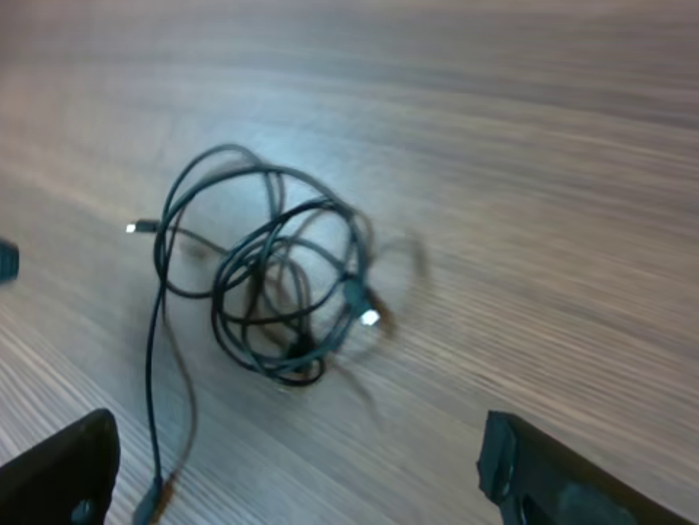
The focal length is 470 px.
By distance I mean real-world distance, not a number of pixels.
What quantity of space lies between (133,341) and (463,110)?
11.07 inches

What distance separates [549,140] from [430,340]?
0.122 m

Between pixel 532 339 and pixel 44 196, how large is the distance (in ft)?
1.438

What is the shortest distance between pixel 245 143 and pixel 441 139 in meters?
0.143

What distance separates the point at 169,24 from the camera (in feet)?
1.320

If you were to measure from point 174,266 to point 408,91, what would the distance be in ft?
0.673

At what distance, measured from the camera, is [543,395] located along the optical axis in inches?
9.21

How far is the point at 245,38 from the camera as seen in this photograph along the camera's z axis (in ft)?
1.184

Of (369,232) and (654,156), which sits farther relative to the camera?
(369,232)

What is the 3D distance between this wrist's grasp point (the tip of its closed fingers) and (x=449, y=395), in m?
0.171

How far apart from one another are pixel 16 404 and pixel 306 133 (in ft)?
1.127

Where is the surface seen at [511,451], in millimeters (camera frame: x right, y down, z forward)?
(29, 34, 88)

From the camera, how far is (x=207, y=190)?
13.58 inches

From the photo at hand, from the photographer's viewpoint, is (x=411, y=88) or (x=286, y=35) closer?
(x=411, y=88)

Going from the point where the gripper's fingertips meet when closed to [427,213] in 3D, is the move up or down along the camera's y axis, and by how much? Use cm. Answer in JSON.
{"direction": "up", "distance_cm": 6.2}

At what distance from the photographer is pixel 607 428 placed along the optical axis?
22.2 cm

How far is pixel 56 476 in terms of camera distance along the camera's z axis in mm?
67

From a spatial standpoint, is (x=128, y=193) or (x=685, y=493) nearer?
(x=685, y=493)

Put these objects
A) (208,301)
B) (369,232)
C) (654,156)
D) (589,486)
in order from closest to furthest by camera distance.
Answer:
(589,486) < (654,156) < (369,232) < (208,301)

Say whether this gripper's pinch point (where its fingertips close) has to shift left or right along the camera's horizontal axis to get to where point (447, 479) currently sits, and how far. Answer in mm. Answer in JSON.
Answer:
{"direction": "right", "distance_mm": 58}

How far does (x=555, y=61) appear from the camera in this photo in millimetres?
264

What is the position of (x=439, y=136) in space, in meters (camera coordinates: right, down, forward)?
(0.052, -0.074, 0.281)

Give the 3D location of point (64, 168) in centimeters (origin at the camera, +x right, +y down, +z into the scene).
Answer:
(-27.0, -8.9, 42.3)

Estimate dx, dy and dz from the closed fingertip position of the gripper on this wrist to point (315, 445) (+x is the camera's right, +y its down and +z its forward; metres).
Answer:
(-0.011, 0.071, 0.179)

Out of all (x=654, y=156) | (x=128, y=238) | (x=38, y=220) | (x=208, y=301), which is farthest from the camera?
(x=38, y=220)

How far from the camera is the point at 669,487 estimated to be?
210 mm

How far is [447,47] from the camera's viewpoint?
291mm
